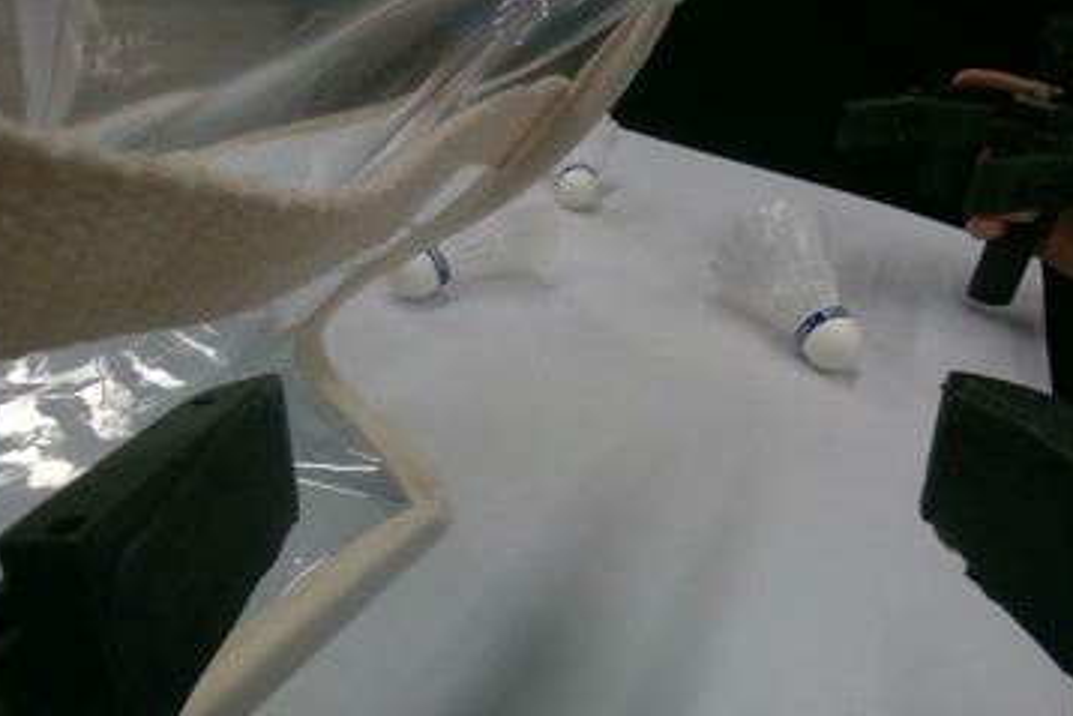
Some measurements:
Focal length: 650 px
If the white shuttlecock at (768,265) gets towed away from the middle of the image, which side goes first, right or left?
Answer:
right
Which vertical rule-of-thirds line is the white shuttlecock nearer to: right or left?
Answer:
right
